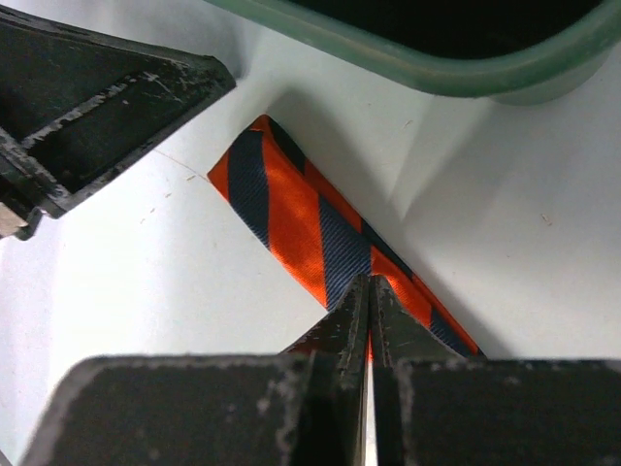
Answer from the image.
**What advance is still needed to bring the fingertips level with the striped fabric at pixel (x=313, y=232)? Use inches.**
0.7 in

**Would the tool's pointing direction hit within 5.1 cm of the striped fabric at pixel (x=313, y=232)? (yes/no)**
Yes

